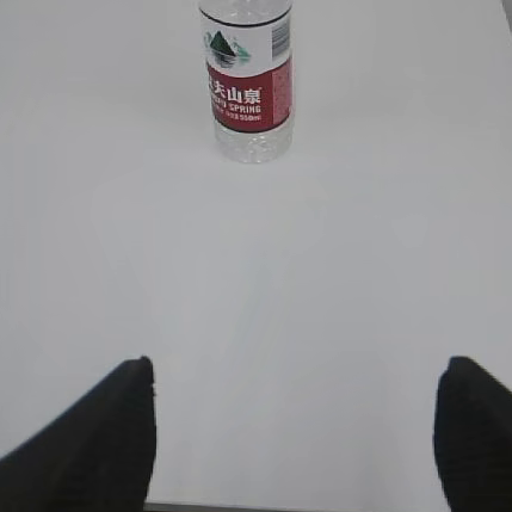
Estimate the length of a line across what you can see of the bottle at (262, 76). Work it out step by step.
True span ≈ 6.0 cm
Edge pixels: (209, 77), (291, 76)
Span in the image = √((291 − 209)² + (77 − 76)²) = 82 px
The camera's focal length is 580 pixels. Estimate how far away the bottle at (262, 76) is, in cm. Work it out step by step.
Depth = focal length × true span / span in the image = 580 × 6.0 / 82 = 42.4 cm
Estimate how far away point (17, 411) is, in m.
0.35
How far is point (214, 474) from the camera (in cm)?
32.9
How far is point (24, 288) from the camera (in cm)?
40.2
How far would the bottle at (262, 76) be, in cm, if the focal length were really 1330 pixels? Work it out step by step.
Depth = focal length × true span / span in the image = 1330 × 6.0 / 82 = 97.3 cm
